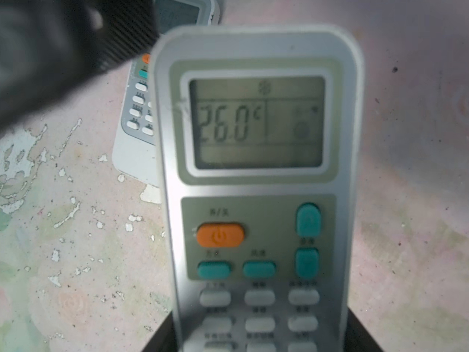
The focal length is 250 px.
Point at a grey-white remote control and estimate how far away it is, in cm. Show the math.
Position in the image: (259, 182)
Opposite edges: (165, 207), (354, 207)
Size in the image = 354 - 165 = 189 px
Physical size ≈ 5.1 cm
Depth = focal length × physical size / size in the image = 250 × 5.1 / 189 = 6.7 cm
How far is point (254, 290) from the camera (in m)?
0.073
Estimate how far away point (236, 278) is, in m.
0.072
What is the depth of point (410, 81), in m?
0.161
